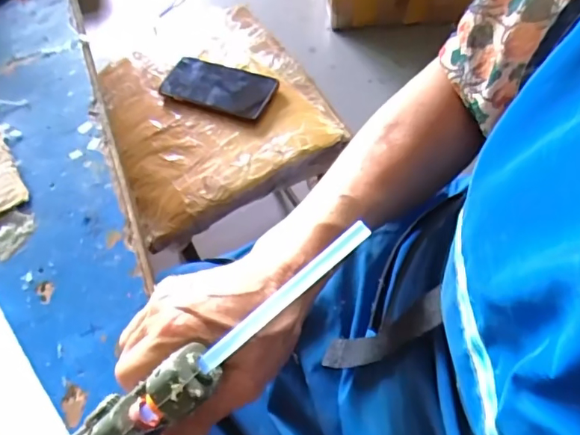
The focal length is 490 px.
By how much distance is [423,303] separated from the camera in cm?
28.9

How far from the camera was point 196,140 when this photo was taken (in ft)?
2.222

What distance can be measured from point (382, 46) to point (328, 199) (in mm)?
1247

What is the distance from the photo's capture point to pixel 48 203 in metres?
0.372

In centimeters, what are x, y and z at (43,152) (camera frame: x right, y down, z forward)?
(-20.6, -5.4, 39.7)

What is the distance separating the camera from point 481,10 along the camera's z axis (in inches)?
11.45

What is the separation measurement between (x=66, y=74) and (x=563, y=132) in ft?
1.381

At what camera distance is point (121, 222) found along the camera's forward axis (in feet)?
1.179

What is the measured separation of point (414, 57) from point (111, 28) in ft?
3.519

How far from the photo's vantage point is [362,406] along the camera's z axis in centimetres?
32.8

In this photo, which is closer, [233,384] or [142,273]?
[233,384]

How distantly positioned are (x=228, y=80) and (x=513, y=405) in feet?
2.013

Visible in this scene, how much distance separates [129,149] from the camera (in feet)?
2.247

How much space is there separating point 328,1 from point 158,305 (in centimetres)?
131.4

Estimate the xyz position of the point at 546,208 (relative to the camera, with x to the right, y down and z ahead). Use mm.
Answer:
(99, -3, 195)

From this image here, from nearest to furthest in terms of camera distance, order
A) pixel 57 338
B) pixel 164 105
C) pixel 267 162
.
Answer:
pixel 57 338 → pixel 267 162 → pixel 164 105

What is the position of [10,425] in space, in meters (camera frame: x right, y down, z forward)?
(-0.162, 0.121, 0.274)

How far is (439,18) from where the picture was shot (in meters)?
1.361

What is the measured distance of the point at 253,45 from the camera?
760 mm

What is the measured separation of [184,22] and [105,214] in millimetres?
1335

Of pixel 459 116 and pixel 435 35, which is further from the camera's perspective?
pixel 435 35

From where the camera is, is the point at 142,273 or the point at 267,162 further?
the point at 267,162

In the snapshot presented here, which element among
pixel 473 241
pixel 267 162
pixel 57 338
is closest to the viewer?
pixel 473 241
